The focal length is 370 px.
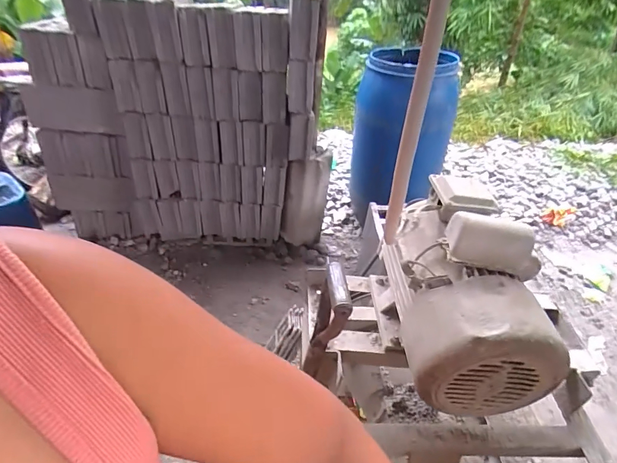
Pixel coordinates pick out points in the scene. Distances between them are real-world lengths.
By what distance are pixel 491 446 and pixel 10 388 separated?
970 mm

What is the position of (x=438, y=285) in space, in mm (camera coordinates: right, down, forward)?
(236, 99, 676)

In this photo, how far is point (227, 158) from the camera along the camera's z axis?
171.3 centimetres

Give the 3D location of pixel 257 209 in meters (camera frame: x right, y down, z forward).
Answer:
(-0.257, -0.112, 1.864)

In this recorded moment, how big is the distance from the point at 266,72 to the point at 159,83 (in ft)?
1.50

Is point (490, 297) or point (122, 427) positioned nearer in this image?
point (122, 427)

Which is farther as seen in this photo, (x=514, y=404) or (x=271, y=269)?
(x=271, y=269)

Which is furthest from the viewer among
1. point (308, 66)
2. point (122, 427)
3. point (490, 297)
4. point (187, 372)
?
point (308, 66)

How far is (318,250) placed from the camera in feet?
7.10

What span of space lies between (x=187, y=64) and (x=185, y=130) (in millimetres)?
286

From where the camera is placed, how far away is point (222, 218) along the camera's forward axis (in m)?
1.92

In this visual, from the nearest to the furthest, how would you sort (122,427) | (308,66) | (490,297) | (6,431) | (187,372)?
(6,431), (122,427), (187,372), (490,297), (308,66)

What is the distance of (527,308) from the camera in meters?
0.59

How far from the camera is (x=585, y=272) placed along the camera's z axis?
7.027 feet

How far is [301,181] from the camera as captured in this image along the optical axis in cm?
182.8

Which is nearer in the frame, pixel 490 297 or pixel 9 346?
pixel 9 346

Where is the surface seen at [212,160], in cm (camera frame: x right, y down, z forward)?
(-44.9, -33.0, 173.2)

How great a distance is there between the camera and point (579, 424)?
2.863 ft

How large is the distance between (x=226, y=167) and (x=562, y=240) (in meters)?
2.13

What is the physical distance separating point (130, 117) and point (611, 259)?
2807 millimetres

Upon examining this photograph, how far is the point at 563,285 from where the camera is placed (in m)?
2.04

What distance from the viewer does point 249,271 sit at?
2.06m

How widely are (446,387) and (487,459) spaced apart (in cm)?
93.5
